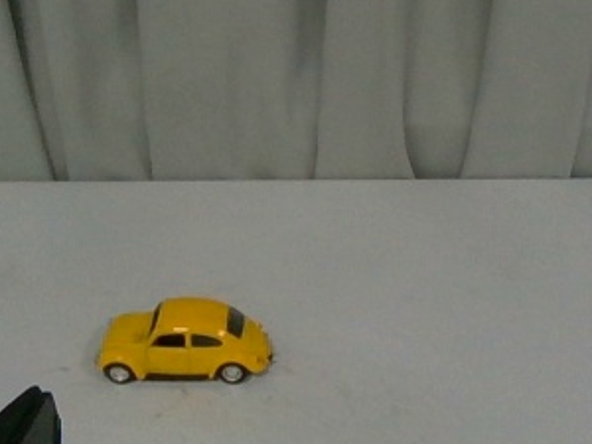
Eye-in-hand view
Prompt: The spot at pixel <377, 383> and the spot at pixel <137, 44>: which one is nearer to the camera?
Response: Between the spot at pixel <377, 383> and the spot at pixel <137, 44>, the one closer to the camera is the spot at pixel <377, 383>.

Prompt: i need the depth for the spot at pixel <482, 425>
[m]
Response: From the viewpoint of this photo, the spot at pixel <482, 425> is 0.449m away.

Prompt: depth check: the spot at pixel <411, 373> beyond the spot at pixel <456, 68>?
Response: no

Prompt: Distance of the spot at pixel <245, 58> from the lens, in m?
Response: The spot at pixel <245, 58> appears at a camera distance of 0.606m.

Prompt: Estimate how far the spot at pixel <482, 425> lies from the spot at pixel <245, 58> in the physical scene. [m]
Response: A straight line from the spot at pixel <245, 58> to the spot at pixel <482, 425> would be 0.323m long.

Prompt: What's the z-distance of the spot at pixel <360, 16> from the camera, in m?
Response: The spot at pixel <360, 16> appears at a camera distance of 0.583m.

